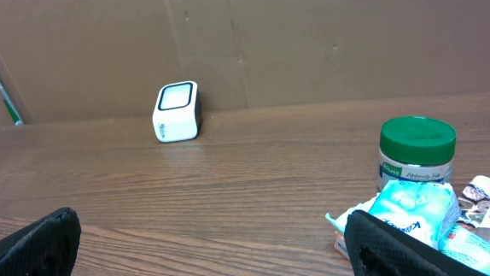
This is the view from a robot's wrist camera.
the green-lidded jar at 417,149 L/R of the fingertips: right
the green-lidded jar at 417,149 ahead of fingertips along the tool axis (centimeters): 16.6
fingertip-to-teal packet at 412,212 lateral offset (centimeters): 15.1 right
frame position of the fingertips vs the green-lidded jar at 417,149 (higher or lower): lower
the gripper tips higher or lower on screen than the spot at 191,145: lower
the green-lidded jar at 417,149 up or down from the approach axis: down
